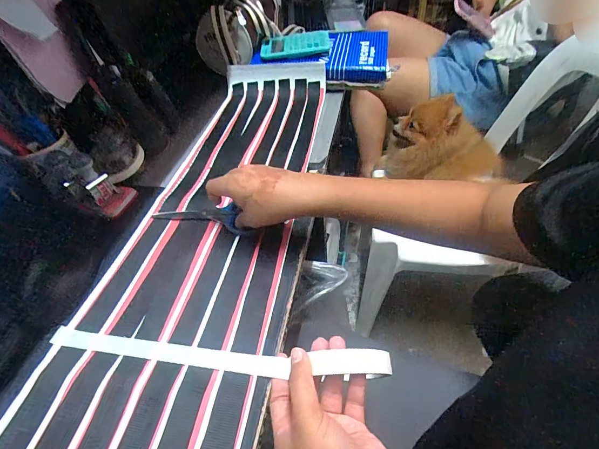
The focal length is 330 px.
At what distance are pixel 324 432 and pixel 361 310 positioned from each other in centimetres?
69.0

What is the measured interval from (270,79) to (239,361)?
0.598 metres

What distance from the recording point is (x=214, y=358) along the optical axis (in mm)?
317

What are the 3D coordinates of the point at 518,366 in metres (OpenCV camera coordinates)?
(0.210, 0.136, 0.319)

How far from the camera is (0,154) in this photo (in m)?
0.428

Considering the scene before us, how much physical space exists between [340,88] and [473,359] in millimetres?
680

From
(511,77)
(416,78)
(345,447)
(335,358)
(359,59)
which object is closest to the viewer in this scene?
(345,447)

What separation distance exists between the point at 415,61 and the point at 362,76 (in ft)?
1.964

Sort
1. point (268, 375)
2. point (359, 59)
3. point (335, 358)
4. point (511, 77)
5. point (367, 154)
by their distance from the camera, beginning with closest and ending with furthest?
1. point (335, 358)
2. point (268, 375)
3. point (359, 59)
4. point (511, 77)
5. point (367, 154)

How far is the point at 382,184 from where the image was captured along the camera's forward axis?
0.374 meters

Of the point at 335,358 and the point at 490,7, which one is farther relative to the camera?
the point at 490,7

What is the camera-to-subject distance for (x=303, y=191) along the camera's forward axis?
35.7 centimetres

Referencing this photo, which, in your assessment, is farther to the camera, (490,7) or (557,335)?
(490,7)

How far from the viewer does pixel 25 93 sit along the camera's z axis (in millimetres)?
431

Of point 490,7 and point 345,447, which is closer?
point 345,447

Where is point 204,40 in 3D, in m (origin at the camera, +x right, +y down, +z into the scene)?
(-0.193, -0.376, 0.679)

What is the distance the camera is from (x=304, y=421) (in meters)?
0.235

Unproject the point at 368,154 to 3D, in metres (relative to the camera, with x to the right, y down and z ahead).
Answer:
(0.280, -0.285, 1.343)

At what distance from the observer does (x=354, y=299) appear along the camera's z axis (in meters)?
1.129

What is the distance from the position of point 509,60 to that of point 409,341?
0.775m

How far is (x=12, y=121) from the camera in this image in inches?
16.75

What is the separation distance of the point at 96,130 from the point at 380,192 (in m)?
0.423

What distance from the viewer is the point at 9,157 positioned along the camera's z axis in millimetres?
435
